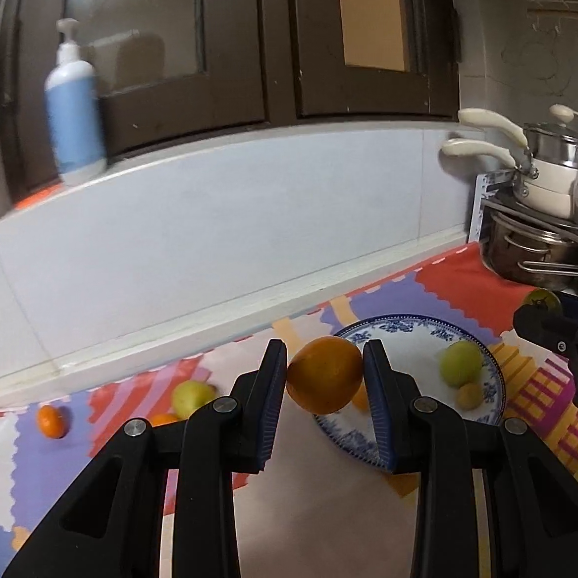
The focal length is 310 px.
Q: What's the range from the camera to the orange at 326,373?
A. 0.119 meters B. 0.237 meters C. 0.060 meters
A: A. 0.119 meters
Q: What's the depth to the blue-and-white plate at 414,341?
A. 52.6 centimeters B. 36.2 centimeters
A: B. 36.2 centimeters
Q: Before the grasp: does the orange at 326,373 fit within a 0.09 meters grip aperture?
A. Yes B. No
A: A. Yes
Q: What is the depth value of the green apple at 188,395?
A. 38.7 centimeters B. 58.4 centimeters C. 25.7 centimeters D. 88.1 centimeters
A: C. 25.7 centimeters
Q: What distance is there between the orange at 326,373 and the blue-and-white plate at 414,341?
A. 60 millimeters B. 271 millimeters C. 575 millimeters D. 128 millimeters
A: B. 271 millimeters
